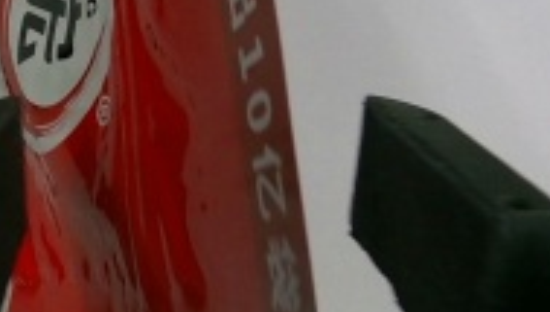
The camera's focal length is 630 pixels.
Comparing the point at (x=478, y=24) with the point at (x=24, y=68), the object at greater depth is the point at (x=478, y=24).
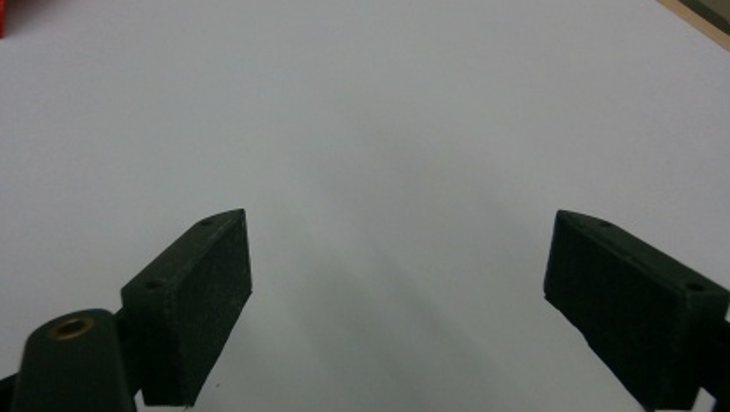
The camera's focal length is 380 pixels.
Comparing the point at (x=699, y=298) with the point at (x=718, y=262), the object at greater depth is the point at (x=718, y=262).
